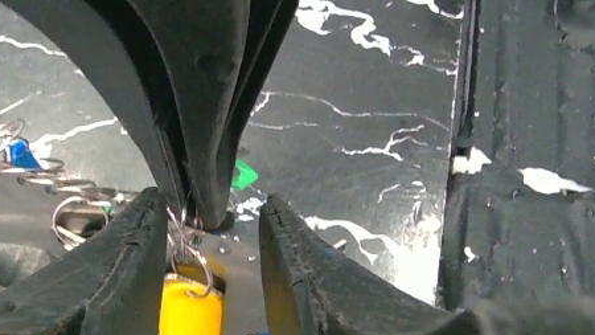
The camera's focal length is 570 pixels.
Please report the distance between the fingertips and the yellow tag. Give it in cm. 6.0 cm.
